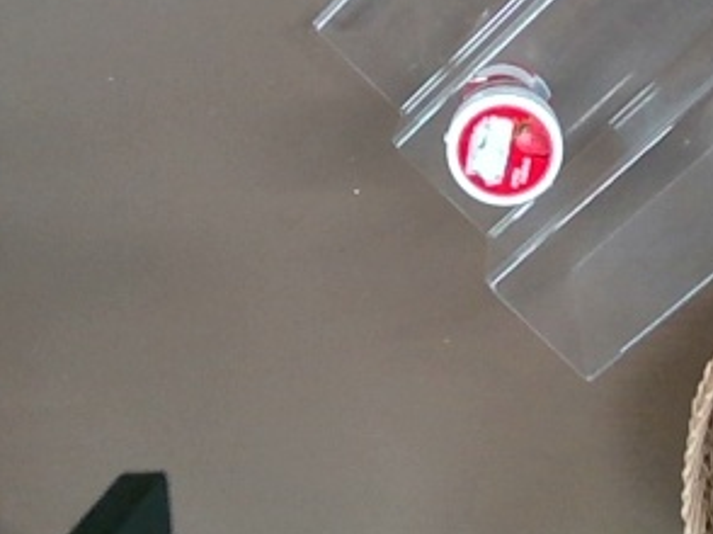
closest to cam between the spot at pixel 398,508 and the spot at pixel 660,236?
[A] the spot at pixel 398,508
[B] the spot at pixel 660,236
B
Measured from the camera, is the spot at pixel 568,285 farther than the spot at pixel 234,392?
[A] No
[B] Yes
A
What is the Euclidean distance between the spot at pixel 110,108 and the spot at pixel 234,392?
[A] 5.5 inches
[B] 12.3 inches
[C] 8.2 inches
C
